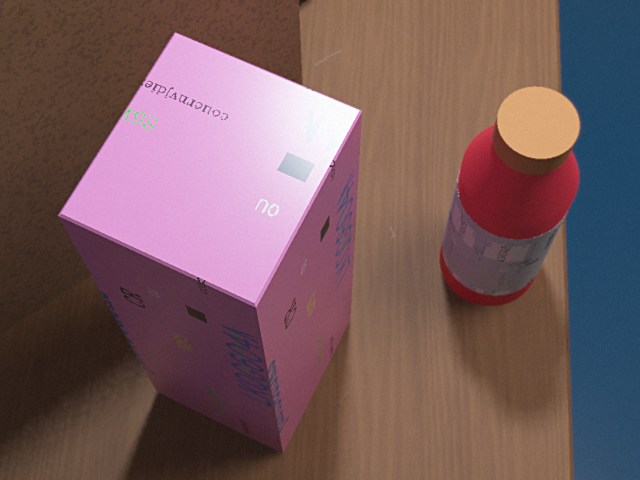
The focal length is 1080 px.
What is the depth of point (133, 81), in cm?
41.0
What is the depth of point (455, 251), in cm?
47.8
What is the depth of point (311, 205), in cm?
31.5
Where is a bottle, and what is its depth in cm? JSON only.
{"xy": [511, 197], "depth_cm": 41.4}
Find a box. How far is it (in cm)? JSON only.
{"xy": [225, 235], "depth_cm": 31.0}
